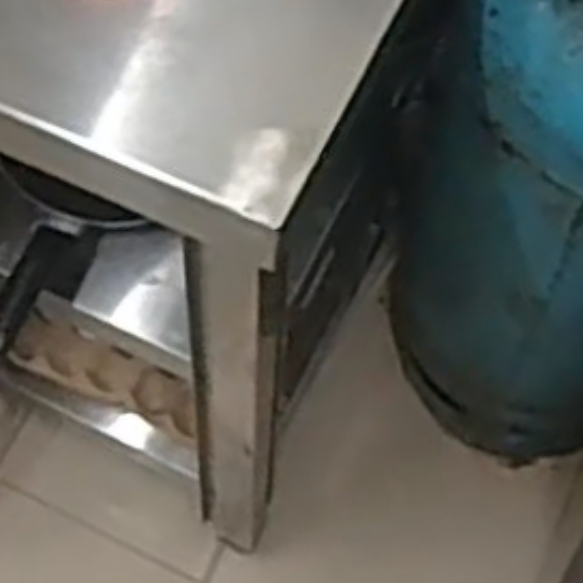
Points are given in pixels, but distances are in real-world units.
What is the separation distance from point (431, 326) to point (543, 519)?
255 mm

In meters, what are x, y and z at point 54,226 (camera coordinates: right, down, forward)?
(-0.203, -0.056, 1.138)

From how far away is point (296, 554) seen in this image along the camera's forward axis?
147.2cm

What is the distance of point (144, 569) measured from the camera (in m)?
1.47

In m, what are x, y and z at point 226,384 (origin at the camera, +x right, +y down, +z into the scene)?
(-0.054, 0.075, 1.094)

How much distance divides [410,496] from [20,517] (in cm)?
43.4

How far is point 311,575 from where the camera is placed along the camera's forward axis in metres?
1.47

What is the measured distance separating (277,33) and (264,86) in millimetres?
39

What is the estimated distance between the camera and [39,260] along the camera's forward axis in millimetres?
1118

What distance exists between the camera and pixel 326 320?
1513mm

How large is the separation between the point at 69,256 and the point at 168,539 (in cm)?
45.7

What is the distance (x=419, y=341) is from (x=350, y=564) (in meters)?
0.25

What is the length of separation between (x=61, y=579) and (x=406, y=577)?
375 mm

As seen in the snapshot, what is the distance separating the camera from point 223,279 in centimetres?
93.7

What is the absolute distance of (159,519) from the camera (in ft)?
4.87

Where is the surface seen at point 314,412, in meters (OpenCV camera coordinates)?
(0.023, 0.133, 1.512)

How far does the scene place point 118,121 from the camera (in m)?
0.89

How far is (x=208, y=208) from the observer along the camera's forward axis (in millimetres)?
835
